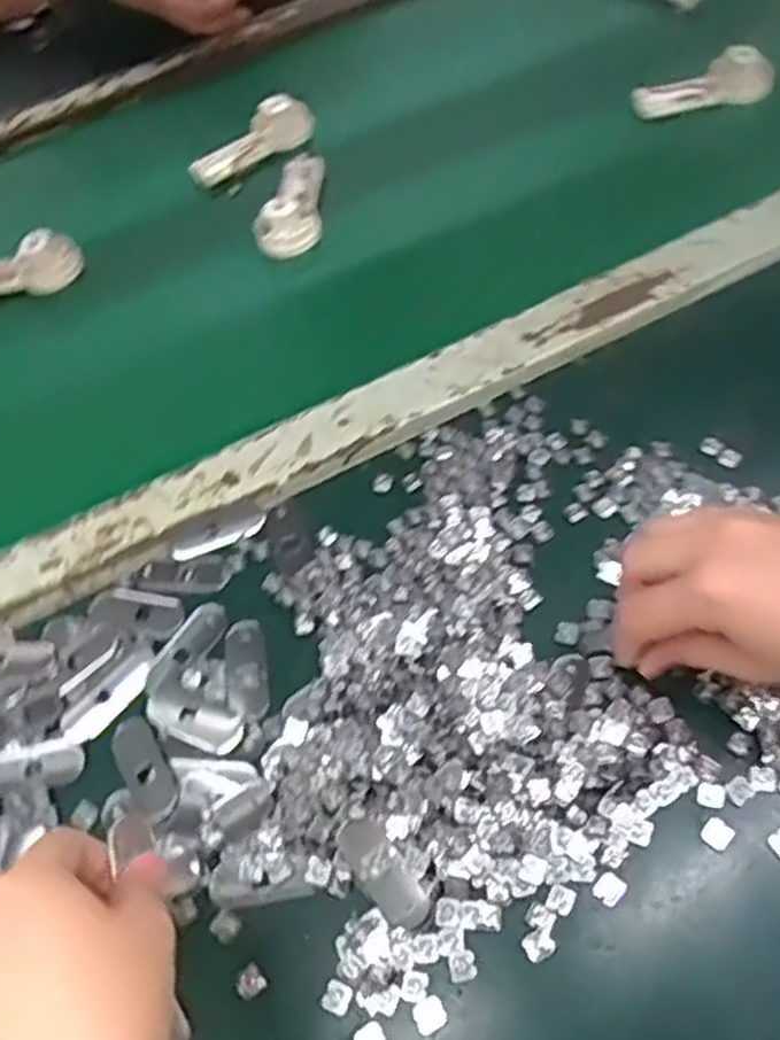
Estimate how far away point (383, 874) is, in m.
0.349
